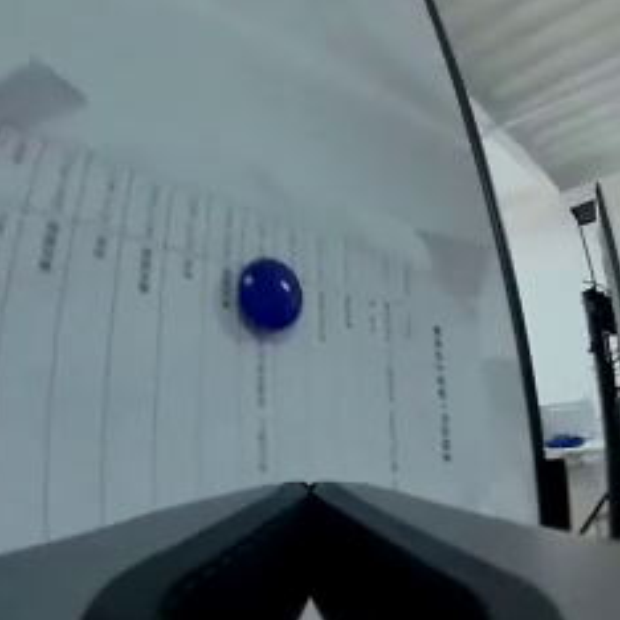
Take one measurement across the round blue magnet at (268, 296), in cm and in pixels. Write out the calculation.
Real size ≈ 2.9 cm
Opposite edges: (268, 258), (268, 335)
Size in the image = 335 − 258 = 77 px
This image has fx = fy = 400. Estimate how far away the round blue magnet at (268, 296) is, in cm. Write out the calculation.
Depth = focal length × real size / size in the image = 400 × 2.9 / 77 = 15.1 cm
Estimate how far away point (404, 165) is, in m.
0.25
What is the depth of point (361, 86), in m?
0.25
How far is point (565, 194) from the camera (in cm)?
281.6
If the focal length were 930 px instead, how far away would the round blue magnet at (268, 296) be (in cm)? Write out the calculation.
Depth = focal length × real size / size in the image = 930 × 2.9 / 77 = 35.0 cm
